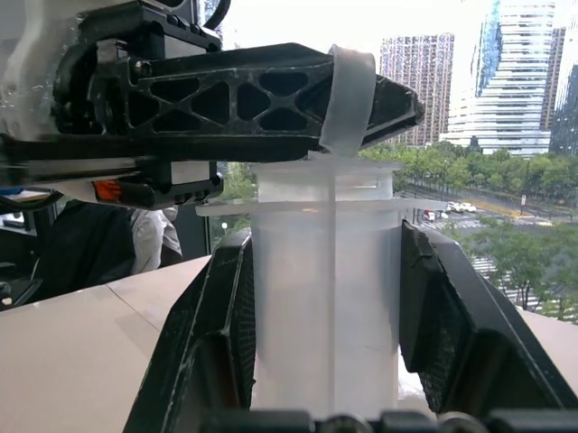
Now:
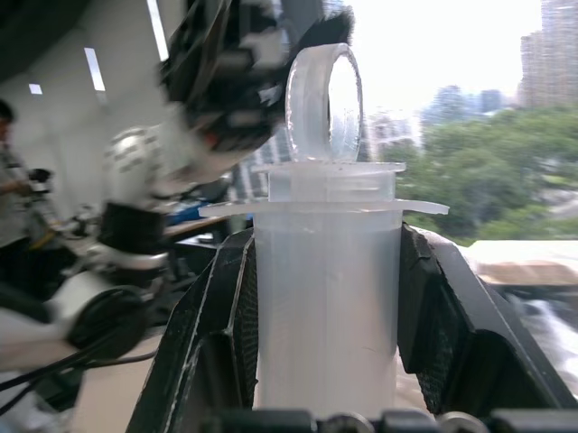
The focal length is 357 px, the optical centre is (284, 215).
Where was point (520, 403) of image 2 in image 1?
on the gripper
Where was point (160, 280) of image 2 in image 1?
out of view
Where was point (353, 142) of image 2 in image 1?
moved
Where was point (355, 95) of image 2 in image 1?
moved
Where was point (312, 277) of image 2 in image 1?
moved
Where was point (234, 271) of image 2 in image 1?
on the gripper
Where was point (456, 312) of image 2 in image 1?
on the gripper
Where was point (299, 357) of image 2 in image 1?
moved
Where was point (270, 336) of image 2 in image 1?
moved
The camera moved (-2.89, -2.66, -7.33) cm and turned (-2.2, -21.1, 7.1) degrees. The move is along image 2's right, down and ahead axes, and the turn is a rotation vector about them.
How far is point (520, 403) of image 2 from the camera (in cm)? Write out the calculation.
In image 1: it moves with the camera, so can't triangulate
Depth by eye: about 5.9 cm
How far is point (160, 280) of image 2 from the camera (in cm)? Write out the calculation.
In image 1: out of view, so can't triangulate
Depth by eye: about 32.7 cm
